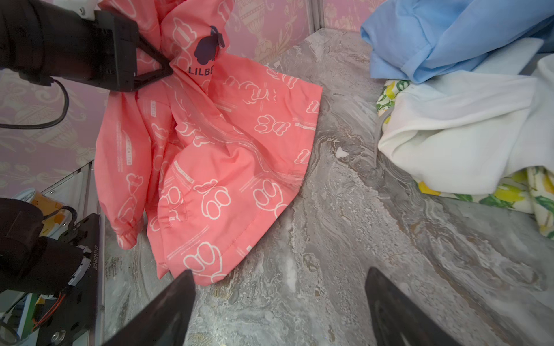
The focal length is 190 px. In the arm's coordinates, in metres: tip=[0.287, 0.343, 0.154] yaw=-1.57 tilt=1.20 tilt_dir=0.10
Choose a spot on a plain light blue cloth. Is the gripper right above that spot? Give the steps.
Plain light blue cloth: at (428, 39)
Spot straight below the gripper: (311, 316)
Error right in the picture ~ 0.195 m
Error up in the picture ~ 0.255 m
Picture right, in the arm's axes = (cos(yaw), sin(yaw)) = (cos(-1.57), sin(-1.57)) = (0.001, -1.000)
Picture up, in the arm's axes = (-sin(yaw), cos(yaw)) = (1.000, 0.001)
Move = error right * picture right + error up * picture up = 0.195 * (0.001, -1.000) + 0.255 * (1.000, 0.001) = (0.255, -0.195) m
Goal = tip + move = (0.287, 0.343) + (0.255, -0.195) = (0.542, 0.148) m
Length of the move = sqrt(0.255**2 + (-0.195)**2) = 0.321 m
Lined up (within 0.02 m)? 0.321 >= 0.02, so no
